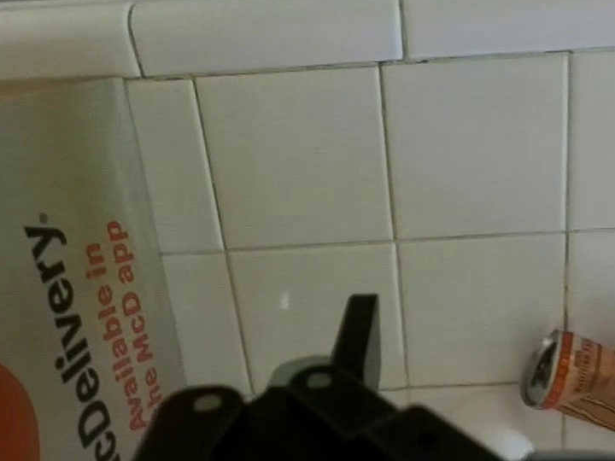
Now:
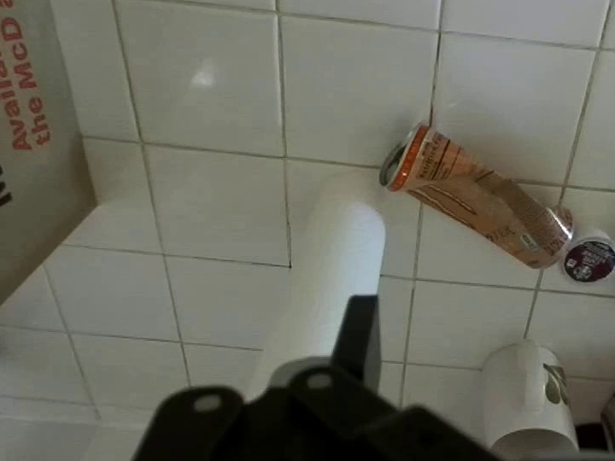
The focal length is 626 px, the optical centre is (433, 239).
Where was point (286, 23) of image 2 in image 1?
[405, 249]
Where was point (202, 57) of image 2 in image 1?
[318, 297]
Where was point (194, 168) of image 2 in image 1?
hidden
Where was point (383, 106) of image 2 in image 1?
[513, 317]
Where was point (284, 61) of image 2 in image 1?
[404, 287]
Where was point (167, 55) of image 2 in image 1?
[282, 301]
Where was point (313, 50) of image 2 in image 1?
[434, 272]
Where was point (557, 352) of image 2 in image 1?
out of view
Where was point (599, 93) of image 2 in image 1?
out of view
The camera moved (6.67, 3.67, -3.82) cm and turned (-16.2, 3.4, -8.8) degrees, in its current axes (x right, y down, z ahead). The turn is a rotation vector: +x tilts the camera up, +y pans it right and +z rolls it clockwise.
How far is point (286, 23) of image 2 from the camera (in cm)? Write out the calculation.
Match in image 1: (405, 249)
Lens distortion: small
Without the rotation = (405, 249) rotated by (16.2, -3.4, 8.8) degrees = (379, 61)
Parallax in x = 379 - 286 = 93 px
Pixels from centre = 379 - 433 = -54 px
Depth = (focal length * move right - pixels from centre * move ahead) / parallax = (626 * 6.67 - (-54) * (-3.82)) / 93 = (4175.42 - 206.28) / 93 = 3969.14 / 93 = 42.7 cm
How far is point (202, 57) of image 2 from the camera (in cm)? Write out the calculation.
Match in image 1: (318, 297)
Lens distortion: small
Without the rotation = (318, 297) rotated by (16.2, -3.4, 8.8) degrees = (283, 97)
Parallax in x = 283 - 202 = 81 px
Pixels from centre = 283 - 433 = -150 px
Depth = (focal length * move right - pixels from centre * move ahead) / parallax = (626 * 6.67 - (-150) * (-3.82)) / 81 = (4175.42 - 573) / 81 = 3602.42 / 81 = 44.5 cm
